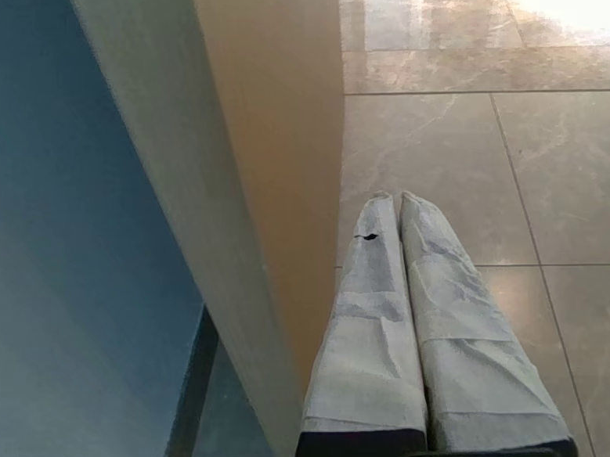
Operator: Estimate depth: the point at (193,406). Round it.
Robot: Roughly 80 cm
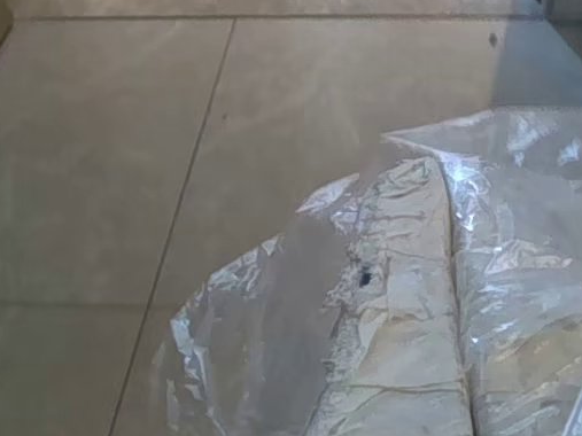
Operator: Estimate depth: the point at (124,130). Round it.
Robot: Roughly 118 cm
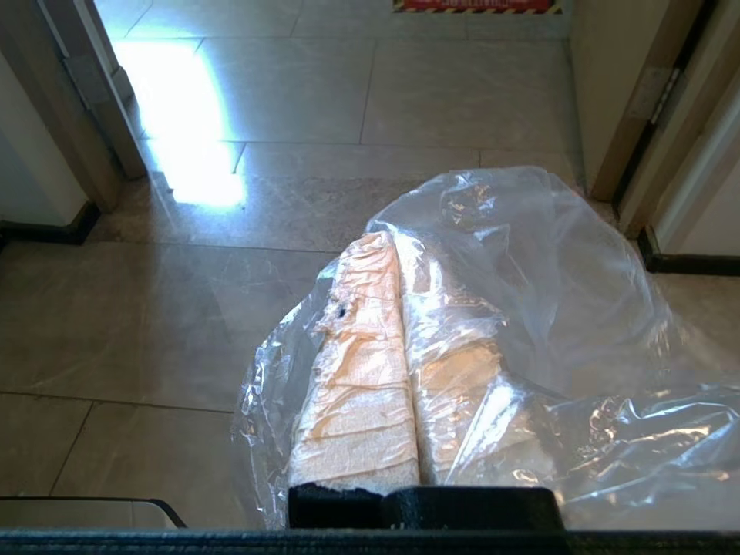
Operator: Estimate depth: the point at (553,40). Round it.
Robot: Roughly 166 cm
